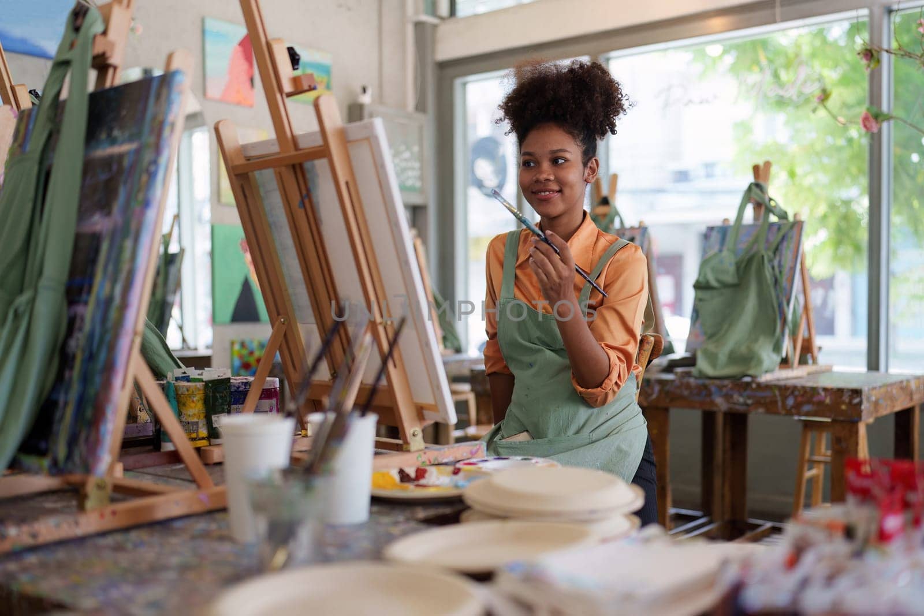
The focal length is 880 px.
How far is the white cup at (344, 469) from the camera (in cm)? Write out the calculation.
Edge pixels: (355, 416), (355, 524)
True size across the line of sight ~ 13.8 cm
Apparent size = 524 - 416 = 108 px
Depth = focal length * true size / apparent size = 880 * 13.8 / 108 = 112.4 cm
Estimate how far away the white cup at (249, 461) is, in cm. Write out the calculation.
Edge pixels: (253, 413), (253, 543)
True size across the line of sight ~ 15.5 cm
Apparent size = 543 - 413 = 130 px
Depth = focal length * true size / apparent size = 880 * 15.5 / 130 = 104.9 cm
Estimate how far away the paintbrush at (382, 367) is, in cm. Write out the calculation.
Edge pixels: (405, 316), (362, 416)
True size across the line of sight ~ 13.9 cm
Apparent size = sqrt((405 - 362)**2 + (416 - 316)**2) = 109 px
Depth = focal length * true size / apparent size = 880 * 13.9 / 109 = 112.2 cm
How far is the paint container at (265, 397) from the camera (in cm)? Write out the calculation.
Edge pixels: (230, 395), (280, 395)
True size across the line of sight ~ 9.8 cm
Apparent size = 280 - 230 = 50 px
Depth = focal length * true size / apparent size = 880 * 9.8 / 50 = 172.5 cm
